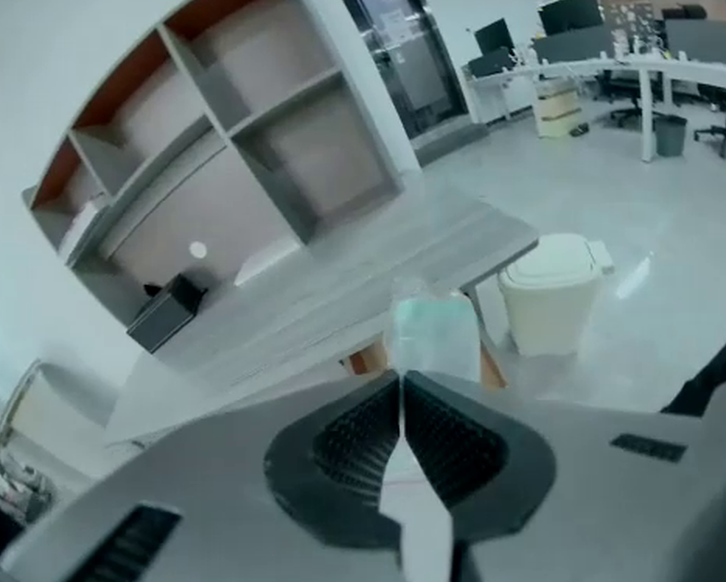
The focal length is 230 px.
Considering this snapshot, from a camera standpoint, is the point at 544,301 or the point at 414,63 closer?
the point at 544,301

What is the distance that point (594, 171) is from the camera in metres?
1.017

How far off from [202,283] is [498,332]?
3.477ft

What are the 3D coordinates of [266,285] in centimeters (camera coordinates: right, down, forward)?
(-19.6, -0.8, 47.2)

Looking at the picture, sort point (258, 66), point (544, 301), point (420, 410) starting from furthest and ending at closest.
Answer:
point (544, 301) > point (258, 66) > point (420, 410)

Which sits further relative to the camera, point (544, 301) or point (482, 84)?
point (482, 84)

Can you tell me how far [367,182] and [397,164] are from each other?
0.322 ft

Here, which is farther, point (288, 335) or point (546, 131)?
point (546, 131)

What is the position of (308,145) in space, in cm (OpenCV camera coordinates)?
(-14.3, -34.8, 50.4)

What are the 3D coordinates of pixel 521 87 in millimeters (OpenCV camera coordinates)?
(2094, -2713, 1988)

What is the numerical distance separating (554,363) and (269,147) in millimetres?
1070

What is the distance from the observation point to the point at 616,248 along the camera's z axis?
70.5cm

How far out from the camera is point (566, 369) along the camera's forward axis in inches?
23.64

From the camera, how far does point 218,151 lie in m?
0.472

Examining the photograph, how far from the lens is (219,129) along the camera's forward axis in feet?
1.130

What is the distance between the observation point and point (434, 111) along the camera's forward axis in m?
2.579

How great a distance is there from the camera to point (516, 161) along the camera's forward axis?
1.616 metres

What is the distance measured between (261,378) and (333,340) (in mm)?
109

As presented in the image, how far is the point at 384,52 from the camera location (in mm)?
2065

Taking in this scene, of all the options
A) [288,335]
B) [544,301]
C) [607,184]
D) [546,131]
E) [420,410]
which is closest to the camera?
[420,410]

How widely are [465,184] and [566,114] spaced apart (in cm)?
130.2

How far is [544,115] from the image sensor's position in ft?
4.717

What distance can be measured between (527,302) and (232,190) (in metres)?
0.828
